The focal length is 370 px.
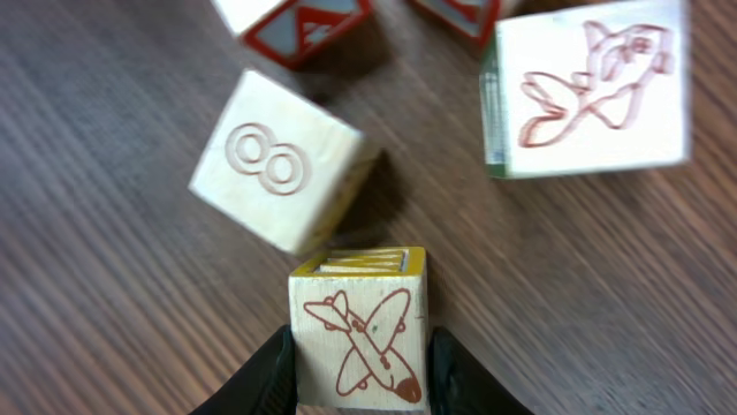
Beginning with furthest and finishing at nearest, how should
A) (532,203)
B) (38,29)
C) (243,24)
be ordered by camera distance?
(38,29)
(532,203)
(243,24)

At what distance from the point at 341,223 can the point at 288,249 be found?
0.030 metres

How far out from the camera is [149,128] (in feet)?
0.380

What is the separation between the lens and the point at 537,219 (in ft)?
0.323

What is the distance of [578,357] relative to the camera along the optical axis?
10.0 centimetres

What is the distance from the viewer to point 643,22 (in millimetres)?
64

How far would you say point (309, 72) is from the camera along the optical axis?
105mm

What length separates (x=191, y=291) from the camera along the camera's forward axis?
11.9cm

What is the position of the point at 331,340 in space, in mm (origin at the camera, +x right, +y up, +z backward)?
(-8, -30, -83)

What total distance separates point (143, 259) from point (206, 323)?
0.029 m

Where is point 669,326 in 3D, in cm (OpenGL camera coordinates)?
(7.9, -3.1, -9.5)

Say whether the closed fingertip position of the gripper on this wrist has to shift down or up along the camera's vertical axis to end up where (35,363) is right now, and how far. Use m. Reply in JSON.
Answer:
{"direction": "down", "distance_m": 0.022}

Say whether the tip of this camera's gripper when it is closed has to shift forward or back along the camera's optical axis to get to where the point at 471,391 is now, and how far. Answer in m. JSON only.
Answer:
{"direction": "back", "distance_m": 0.033}

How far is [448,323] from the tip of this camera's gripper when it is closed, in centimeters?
2.6

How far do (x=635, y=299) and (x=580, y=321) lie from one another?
1.4 cm

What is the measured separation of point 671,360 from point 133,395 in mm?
165

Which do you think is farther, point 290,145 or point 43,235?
point 43,235

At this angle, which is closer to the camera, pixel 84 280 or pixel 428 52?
pixel 428 52

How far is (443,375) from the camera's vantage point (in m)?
0.075

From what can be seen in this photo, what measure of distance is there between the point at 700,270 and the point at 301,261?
0.105m

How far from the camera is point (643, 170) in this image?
9.3cm

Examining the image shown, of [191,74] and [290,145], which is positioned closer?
[290,145]

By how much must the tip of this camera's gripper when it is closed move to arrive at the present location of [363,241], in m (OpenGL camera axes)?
(0.000, 0.025, -0.013)

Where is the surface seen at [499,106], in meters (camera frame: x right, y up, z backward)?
(0.026, 0.019, -0.073)

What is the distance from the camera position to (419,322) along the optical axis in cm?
7.9

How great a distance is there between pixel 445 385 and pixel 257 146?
61 mm

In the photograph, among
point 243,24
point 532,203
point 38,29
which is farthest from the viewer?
point 38,29
